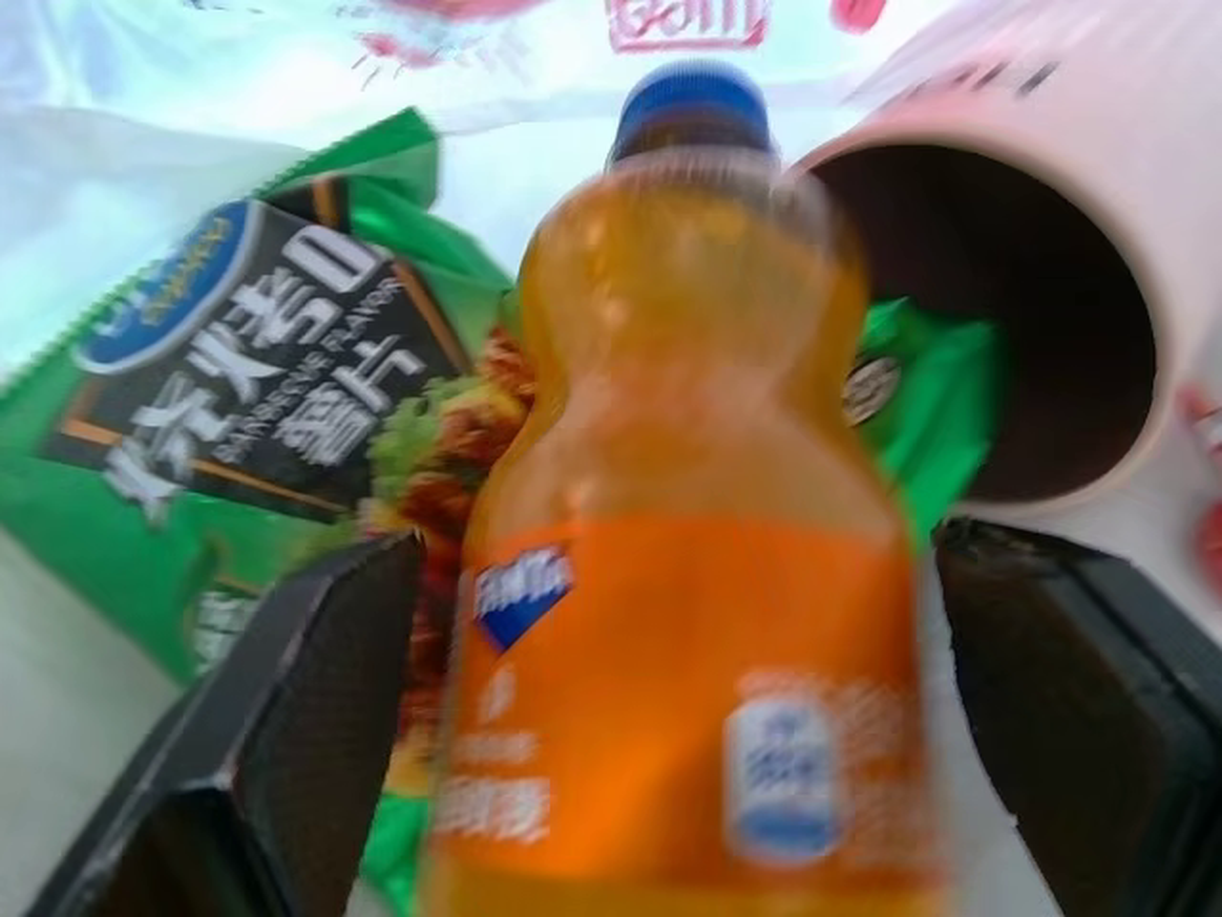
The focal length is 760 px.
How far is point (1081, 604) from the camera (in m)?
0.069
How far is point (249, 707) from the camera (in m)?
0.061
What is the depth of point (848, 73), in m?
0.214
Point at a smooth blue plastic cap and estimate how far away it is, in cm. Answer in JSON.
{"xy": [680, 90], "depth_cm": 12.1}
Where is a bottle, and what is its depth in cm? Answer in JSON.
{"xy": [684, 726], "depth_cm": 7.3}
